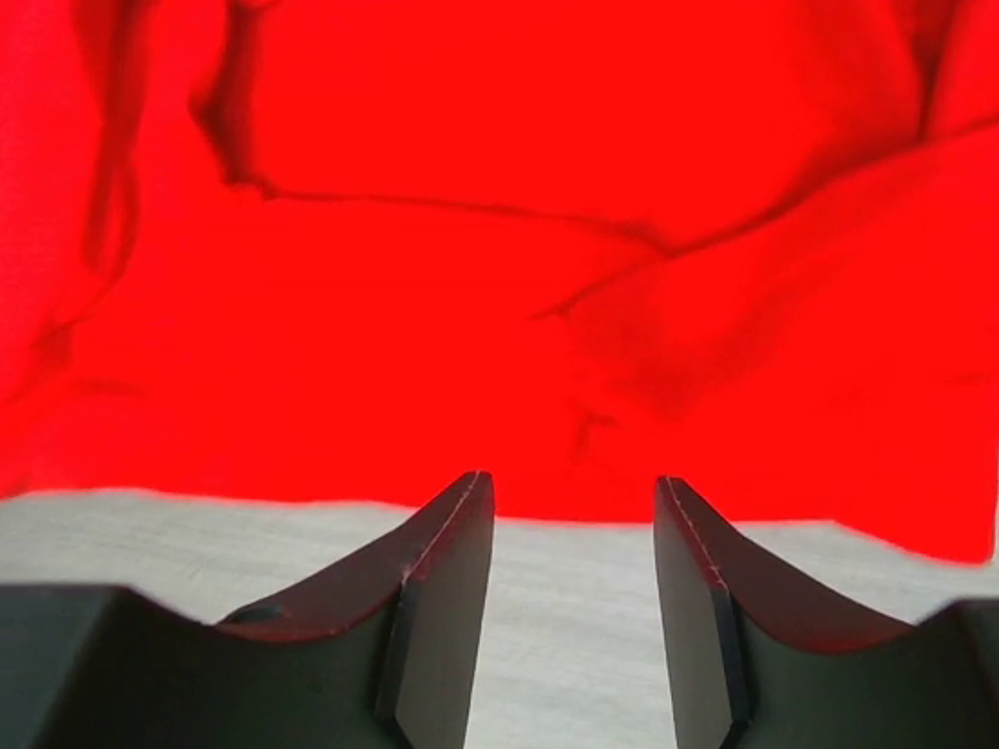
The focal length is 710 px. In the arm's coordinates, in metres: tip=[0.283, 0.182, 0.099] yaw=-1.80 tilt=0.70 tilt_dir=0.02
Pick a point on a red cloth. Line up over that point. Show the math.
Red cloth: pixel (359, 236)
Spot straight below the gripper: (623, 417)
Error right in the image ≈ -0.087 m
Error up in the image ≈ 0.056 m
Image right, in the arm's axes = (cos(yaw), sin(yaw)) = (cos(-1.80), sin(-1.80)) = (-0.227, -0.974)
Image up, in the arm's axes = (-sin(yaw), cos(yaw)) = (0.974, -0.227)
Move = error right × image right + error up × image up = -0.087 × (-0.227, -0.974) + 0.056 × (0.974, -0.227) = (0.074, 0.072) m
Target = tip + move = (0.283, 0.182) + (0.074, 0.072) = (0.357, 0.254) m
Length of the move = √(0.074² + 0.072²) = 0.103 m
Lined up before the move (within 0.02 m)? 0.103 ≥ 0.02, so no
